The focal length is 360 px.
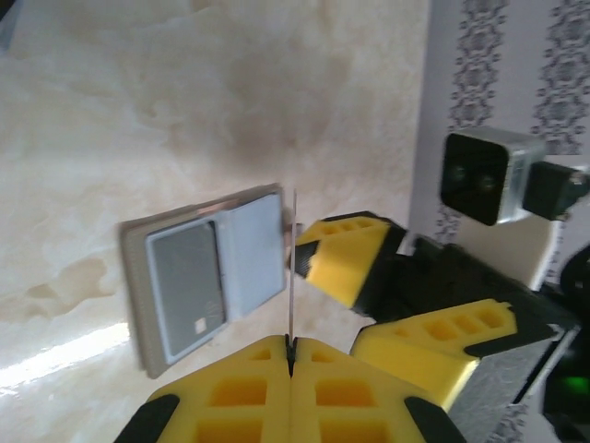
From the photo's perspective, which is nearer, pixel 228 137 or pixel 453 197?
pixel 453 197

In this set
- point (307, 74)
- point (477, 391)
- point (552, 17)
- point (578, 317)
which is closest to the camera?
point (477, 391)

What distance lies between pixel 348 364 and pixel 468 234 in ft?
0.52

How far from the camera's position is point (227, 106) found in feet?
0.88

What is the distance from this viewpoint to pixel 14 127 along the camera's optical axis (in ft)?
0.54

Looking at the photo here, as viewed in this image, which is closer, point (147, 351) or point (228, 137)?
point (147, 351)

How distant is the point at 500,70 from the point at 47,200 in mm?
697

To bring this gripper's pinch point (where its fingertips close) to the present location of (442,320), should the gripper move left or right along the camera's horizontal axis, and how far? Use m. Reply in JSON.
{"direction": "right", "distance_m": 0.057}

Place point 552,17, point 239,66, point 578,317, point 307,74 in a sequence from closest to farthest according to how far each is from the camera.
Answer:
point 578,317, point 239,66, point 307,74, point 552,17

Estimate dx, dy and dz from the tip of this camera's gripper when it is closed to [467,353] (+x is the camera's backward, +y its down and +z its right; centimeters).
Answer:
(-2.7, 0.9, 5.9)

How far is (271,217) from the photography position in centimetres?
32.1

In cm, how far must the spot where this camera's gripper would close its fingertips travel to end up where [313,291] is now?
32.8

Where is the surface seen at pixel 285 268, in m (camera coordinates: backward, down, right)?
(-0.356, 0.042, -0.003)

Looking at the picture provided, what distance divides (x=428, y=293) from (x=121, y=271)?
18.1 cm

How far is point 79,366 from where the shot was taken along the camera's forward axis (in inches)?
8.11

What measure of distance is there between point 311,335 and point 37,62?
36.4cm

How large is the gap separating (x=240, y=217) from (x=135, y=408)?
0.15m

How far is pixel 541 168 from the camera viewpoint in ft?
0.52

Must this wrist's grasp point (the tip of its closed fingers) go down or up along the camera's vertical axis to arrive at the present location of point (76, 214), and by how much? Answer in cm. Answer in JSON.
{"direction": "up", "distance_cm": 4.0}

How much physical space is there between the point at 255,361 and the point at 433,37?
29.54 inches

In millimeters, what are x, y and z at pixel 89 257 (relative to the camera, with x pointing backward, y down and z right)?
(-202, 18, -111)

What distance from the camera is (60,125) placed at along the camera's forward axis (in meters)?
0.18

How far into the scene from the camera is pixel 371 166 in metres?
0.50

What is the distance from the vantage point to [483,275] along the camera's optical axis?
7.00 inches

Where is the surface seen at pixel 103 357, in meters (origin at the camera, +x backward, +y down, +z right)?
(-0.218, 0.080, -0.112)

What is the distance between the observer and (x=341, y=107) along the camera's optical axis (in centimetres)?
40.8

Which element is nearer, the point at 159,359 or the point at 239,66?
the point at 159,359
